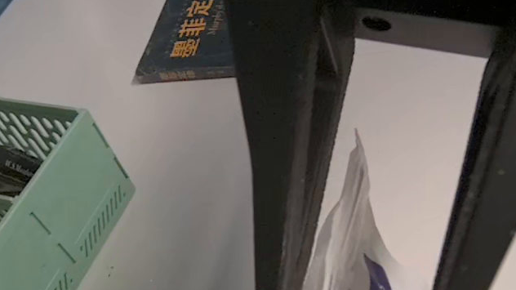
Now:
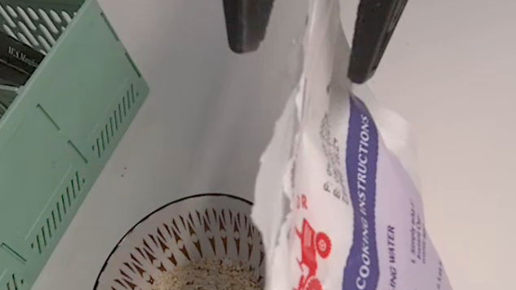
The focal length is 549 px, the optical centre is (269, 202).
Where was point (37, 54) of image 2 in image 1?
[32, 164]
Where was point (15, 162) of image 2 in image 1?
[7, 269]
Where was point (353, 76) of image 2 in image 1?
moved
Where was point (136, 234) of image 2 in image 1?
out of view
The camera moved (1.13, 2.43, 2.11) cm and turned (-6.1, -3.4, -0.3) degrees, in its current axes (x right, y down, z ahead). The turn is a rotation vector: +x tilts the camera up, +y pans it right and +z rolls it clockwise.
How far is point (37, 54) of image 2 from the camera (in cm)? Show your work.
Match in image 1: (32, 164)
Lens distortion: small, but non-square pixels can throw off triangulation
Depth ~ 35.0 cm
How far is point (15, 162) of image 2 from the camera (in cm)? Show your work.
Match in image 1: (7, 269)
Lens distortion: small, but non-square pixels can throw off triangulation
Depth ~ 34.3 cm
